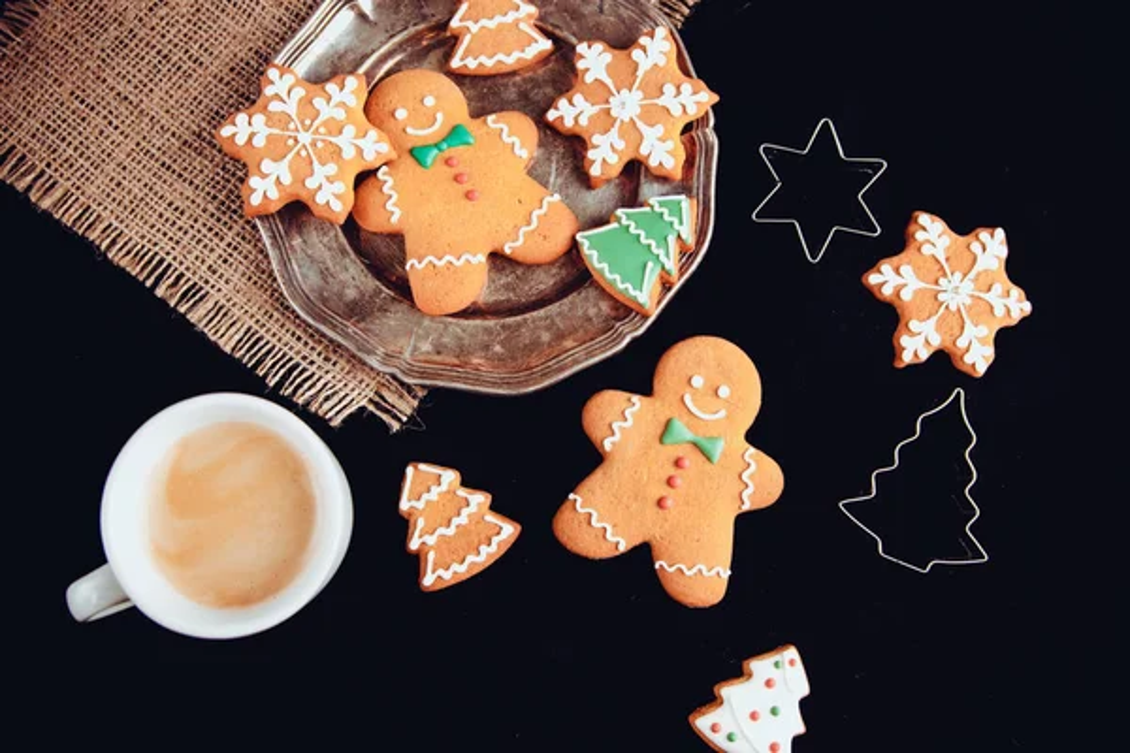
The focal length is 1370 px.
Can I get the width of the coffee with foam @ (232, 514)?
64 millimetres
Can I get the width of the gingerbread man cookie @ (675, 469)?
103 millimetres
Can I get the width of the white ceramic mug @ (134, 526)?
90 millimetres
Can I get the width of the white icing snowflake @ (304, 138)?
64 millimetres
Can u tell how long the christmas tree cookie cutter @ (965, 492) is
80 millimetres
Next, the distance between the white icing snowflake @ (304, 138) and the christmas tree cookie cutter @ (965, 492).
316 millimetres
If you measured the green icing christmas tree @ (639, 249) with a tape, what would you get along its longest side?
50 millimetres
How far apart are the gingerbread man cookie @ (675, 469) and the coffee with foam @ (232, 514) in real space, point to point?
179 millimetres
